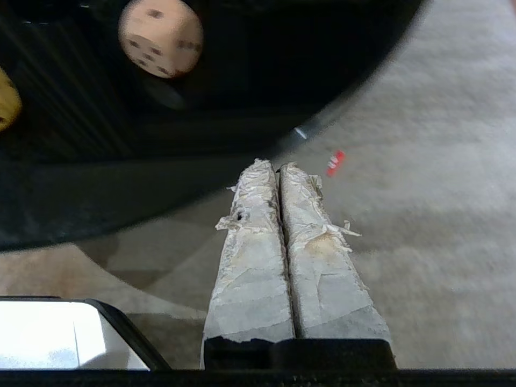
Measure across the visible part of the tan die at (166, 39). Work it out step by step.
Actual size ~ 6.8 cm
Edges: (119, 39), (202, 39)
Size in pixels = 202 - 119 = 83 px
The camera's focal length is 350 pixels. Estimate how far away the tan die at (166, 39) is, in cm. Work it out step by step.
Distance = focal length * actual size / size in pixels = 350 * 6.8 / 83 = 28.7 cm
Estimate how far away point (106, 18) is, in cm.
34.7
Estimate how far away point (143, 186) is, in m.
0.274
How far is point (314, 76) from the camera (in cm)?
30.7
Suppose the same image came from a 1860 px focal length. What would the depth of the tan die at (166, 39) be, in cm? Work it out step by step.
Distance = focal length * actual size / size in pixels = 1860 * 6.8 / 83 = 152.4 cm
